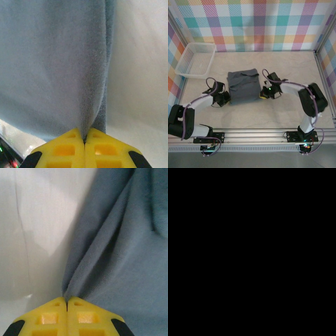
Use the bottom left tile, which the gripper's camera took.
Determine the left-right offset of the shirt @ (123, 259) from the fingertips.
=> 4.1 centimeters to the right
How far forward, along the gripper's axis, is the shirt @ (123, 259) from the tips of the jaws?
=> approximately 1.9 centimeters
